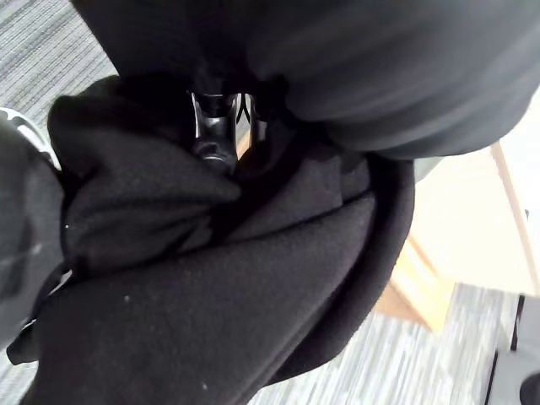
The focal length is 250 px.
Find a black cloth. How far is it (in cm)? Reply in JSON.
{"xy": [216, 286], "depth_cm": 6.1}
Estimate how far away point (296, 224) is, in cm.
6.7
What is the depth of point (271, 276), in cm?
6.3
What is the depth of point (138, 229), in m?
0.06
